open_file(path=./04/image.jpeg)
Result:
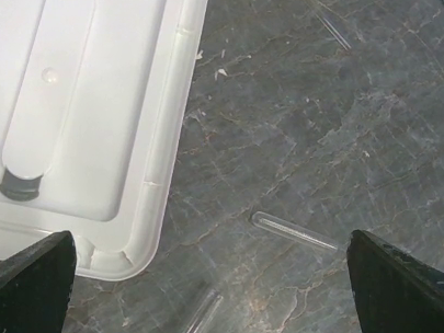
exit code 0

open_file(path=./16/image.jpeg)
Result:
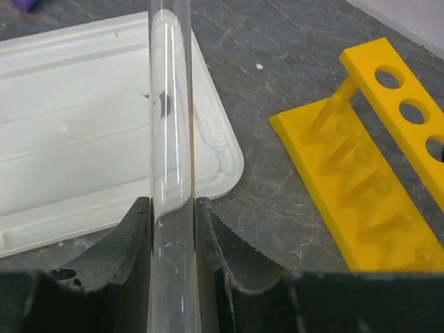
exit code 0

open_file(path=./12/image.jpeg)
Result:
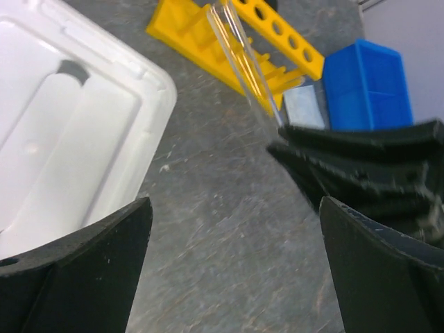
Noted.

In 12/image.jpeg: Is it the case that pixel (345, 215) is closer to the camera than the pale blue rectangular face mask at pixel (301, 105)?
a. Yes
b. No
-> a
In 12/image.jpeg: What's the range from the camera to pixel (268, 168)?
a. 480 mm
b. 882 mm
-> a
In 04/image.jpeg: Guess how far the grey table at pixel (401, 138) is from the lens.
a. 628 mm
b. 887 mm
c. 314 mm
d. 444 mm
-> d
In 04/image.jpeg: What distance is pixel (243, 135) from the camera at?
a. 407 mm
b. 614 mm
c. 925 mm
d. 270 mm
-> a
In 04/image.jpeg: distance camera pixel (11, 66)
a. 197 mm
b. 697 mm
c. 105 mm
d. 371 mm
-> d
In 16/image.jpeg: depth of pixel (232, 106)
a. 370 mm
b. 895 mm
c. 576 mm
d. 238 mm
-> a
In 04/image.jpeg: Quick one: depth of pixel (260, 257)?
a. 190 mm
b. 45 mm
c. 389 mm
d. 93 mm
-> c
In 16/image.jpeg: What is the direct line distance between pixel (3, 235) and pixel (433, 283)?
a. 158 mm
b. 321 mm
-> b
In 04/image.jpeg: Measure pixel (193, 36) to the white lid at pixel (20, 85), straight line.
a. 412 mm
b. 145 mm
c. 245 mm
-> b
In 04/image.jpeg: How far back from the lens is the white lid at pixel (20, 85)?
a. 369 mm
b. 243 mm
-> a
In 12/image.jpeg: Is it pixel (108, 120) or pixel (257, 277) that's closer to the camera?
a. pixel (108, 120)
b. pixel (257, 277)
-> a
